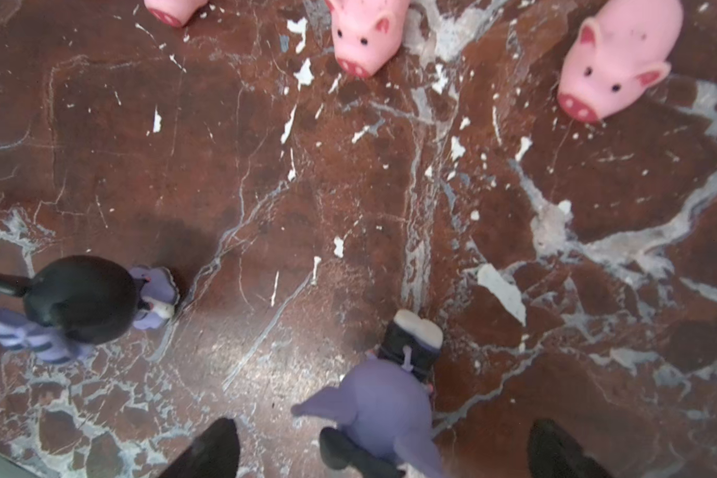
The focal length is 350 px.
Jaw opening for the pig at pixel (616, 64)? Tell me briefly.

3.2 cm or so.

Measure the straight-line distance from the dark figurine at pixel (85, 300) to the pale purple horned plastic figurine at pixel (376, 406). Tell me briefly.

Roughly 11.1 cm.

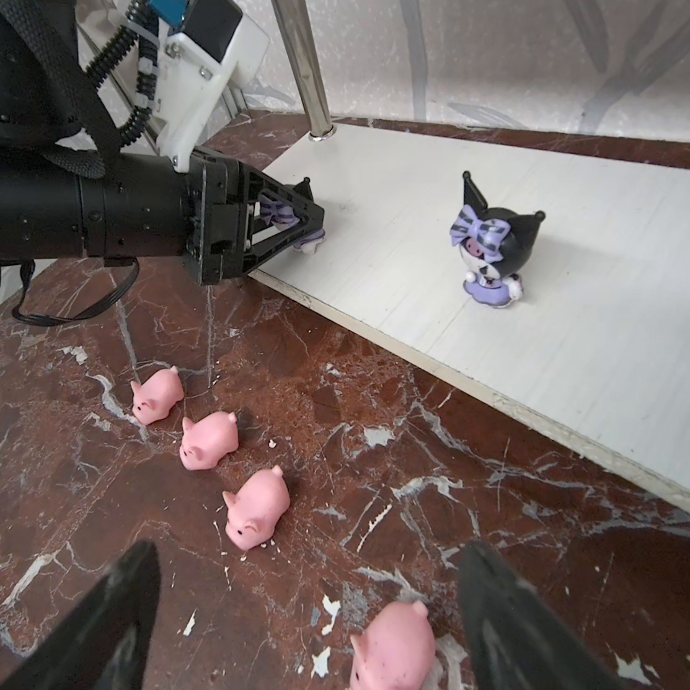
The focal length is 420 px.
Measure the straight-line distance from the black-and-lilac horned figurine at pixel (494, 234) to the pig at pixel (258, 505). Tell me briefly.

Roughly 19.8 cm.

